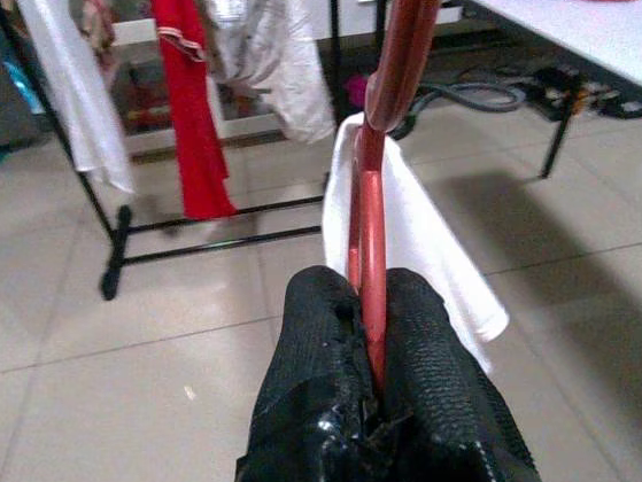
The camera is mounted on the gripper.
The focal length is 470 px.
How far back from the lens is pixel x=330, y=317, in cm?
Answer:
Close to 7.2 cm.
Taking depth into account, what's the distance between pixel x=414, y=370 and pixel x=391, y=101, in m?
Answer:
The distance is about 0.042 m.
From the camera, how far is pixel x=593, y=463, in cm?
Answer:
85.9 cm from the camera.
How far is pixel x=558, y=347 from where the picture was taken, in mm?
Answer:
Roughly 1030 mm.
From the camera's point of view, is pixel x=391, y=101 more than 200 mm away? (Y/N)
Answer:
N.
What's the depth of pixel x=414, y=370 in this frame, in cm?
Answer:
6.3 cm or so.
